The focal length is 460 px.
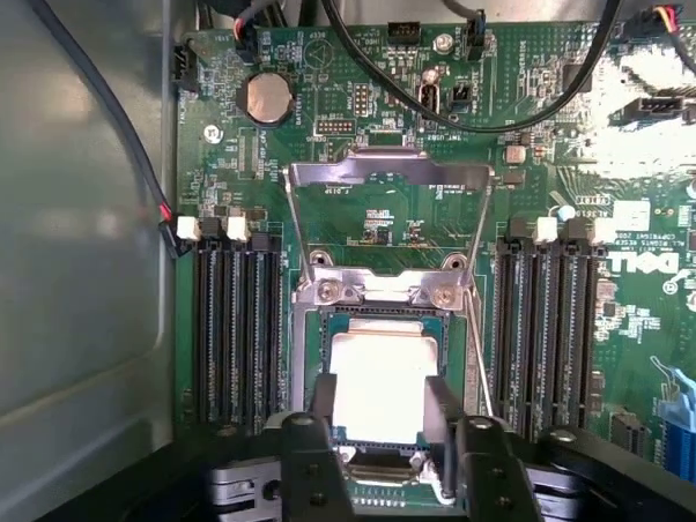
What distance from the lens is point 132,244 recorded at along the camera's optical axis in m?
0.169

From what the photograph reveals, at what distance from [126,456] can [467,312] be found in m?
0.143

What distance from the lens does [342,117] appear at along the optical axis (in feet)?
0.614

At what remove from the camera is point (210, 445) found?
0.322 feet

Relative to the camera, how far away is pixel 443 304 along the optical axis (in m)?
0.178

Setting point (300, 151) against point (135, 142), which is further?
point (300, 151)

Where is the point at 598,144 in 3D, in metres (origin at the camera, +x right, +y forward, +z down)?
(0.098, 0.177, -0.045)

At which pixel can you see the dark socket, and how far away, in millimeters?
[325,342], 187 millimeters

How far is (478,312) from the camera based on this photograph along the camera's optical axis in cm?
18.2

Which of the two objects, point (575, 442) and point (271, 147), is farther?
point (271, 147)

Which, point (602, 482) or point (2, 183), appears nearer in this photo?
point (602, 482)

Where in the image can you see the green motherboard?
(358, 223)

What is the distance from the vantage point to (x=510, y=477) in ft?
0.275

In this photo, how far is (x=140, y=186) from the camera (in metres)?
0.172

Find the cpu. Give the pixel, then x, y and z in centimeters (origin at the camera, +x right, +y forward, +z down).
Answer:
(383,375), at (1.4, 18.1, 4.6)

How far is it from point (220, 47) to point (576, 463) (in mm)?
194

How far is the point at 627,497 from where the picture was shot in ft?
0.282

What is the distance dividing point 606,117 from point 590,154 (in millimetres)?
15

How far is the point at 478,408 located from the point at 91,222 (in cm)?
15.7

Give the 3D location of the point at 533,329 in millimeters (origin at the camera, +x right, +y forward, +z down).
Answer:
(73, 180, 27)
